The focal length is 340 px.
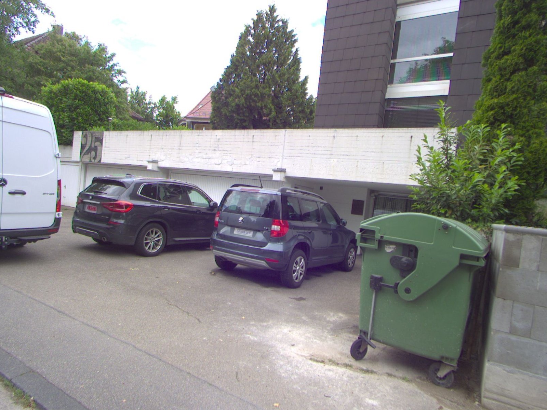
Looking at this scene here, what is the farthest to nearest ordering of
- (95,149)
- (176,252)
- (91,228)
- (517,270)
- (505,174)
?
(95,149) > (176,252) > (91,228) > (505,174) > (517,270)

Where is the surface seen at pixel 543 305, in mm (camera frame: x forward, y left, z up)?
(2592, -2032, -730)

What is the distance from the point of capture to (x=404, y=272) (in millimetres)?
2974

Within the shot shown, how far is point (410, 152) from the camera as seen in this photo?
27.0 ft

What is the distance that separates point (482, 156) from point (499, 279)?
7.45 feet

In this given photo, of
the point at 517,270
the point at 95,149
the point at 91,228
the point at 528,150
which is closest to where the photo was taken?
the point at 517,270

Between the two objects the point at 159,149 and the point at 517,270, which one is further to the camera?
the point at 159,149

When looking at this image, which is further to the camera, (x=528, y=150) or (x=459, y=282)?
(x=528, y=150)

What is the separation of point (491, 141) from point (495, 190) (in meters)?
0.75

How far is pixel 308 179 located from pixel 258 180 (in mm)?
1850

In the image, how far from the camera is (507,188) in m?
3.95

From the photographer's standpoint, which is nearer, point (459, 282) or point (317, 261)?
point (459, 282)

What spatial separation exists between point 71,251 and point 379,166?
23.8 feet

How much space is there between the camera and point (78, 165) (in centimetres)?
1605

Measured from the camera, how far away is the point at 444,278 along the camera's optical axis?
2.81m

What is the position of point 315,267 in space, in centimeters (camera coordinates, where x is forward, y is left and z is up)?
(674, -83, -120)

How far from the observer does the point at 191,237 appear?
8.09m

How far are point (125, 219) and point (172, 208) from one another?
111 centimetres

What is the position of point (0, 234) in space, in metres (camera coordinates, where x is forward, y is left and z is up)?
(5.05, 4.21, -0.44)

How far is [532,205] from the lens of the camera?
13.9ft

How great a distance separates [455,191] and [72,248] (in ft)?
23.8

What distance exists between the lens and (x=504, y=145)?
4.21 meters

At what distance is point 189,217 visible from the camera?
792 cm
